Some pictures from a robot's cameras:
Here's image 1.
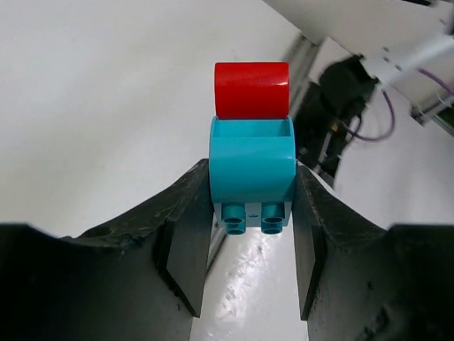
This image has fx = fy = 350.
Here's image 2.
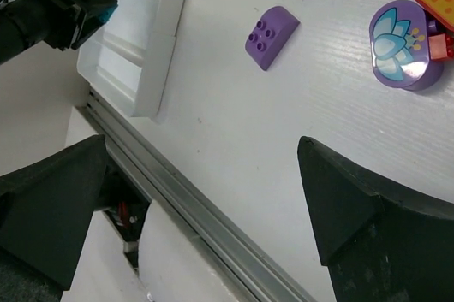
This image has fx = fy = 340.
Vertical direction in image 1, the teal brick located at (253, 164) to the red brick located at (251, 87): up.
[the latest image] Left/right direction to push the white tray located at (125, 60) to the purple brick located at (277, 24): right.
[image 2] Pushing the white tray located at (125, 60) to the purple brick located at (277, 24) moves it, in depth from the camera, closer
